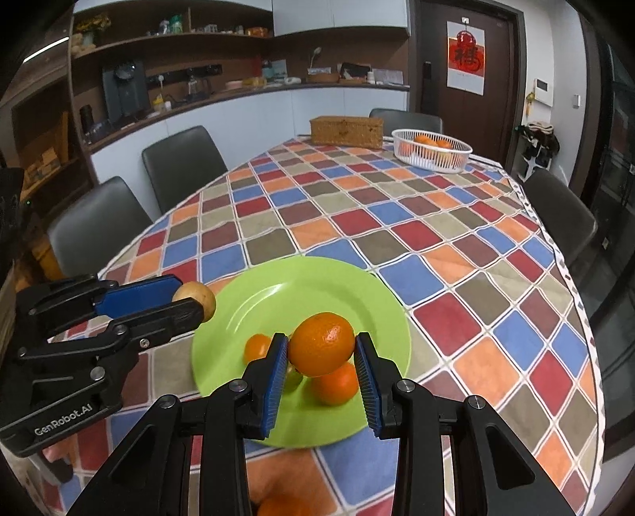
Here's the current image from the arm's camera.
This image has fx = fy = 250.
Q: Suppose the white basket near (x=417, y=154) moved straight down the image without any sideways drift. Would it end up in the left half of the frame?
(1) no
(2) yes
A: (1)
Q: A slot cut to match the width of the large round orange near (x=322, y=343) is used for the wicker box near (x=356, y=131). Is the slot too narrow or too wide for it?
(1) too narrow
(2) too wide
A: (1)
